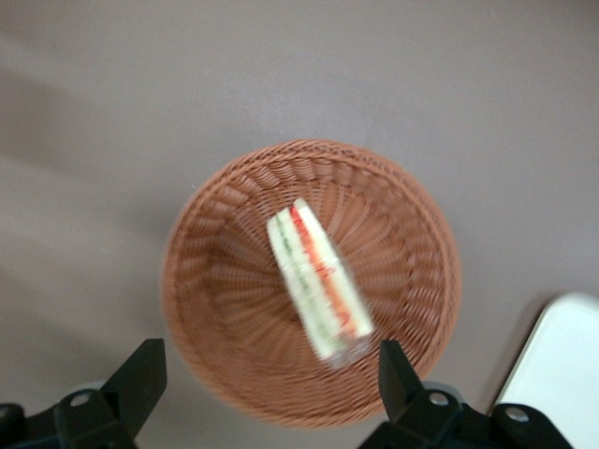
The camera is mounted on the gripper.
Moving straight along its axis, the tool tip reaches the level of the sandwich after 14.4cm.
Before approaching the tray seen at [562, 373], the arm must first move 31.8cm right and 15.8cm down.
For the fingers to line up with the sandwich, the hand should shift 2.6cm right.
The tray has a depth from the camera of 42.3cm.
